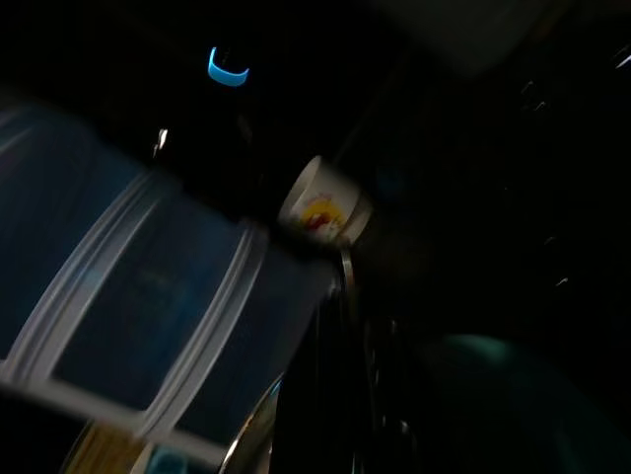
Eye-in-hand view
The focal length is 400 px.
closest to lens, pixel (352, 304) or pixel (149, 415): pixel (352, 304)
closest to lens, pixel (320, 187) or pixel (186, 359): pixel (186, 359)
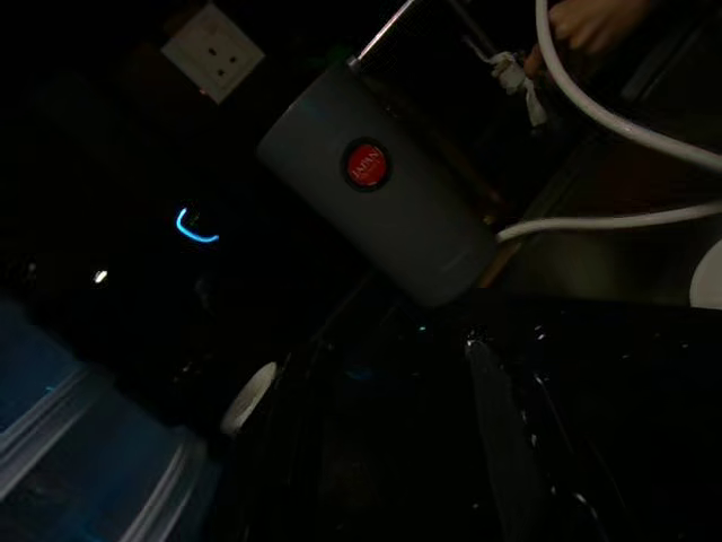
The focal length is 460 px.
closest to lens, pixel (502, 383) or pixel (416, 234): pixel (502, 383)
